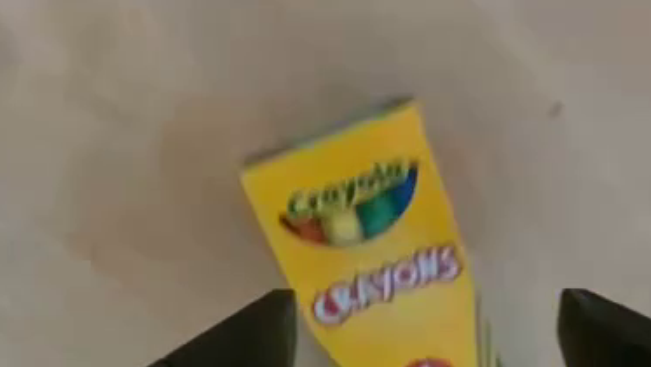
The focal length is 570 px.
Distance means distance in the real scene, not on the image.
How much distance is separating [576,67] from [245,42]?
7.1cm

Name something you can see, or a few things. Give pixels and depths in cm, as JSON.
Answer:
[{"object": "yellow crayon packet", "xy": [388, 308], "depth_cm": 12.5}]

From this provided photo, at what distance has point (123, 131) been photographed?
119 millimetres

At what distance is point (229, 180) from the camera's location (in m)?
0.123

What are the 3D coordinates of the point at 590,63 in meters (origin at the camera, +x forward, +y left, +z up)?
(0.121, -0.059, 0.026)

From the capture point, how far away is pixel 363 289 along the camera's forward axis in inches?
4.87

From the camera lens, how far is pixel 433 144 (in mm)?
124

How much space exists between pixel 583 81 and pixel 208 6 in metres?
0.081

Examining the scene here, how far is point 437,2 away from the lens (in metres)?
0.116

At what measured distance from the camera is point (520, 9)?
0.118 m

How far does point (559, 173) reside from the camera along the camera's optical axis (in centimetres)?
12.8

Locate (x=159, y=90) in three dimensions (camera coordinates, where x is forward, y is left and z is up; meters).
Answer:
(0.117, 0.033, 0.019)

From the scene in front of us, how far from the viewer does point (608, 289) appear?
0.137m

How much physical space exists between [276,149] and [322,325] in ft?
0.132

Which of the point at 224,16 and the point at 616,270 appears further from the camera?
the point at 616,270

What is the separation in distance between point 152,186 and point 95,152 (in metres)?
0.013
